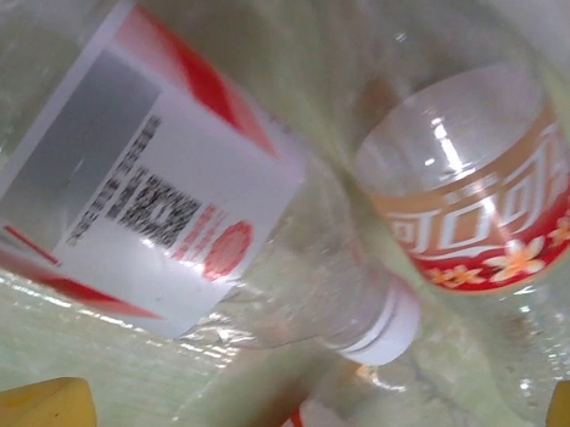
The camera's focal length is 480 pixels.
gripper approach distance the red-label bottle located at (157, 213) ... 1.2cm.
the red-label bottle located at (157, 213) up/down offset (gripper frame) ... 3.0cm up.
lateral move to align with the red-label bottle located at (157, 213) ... 3.1cm left.
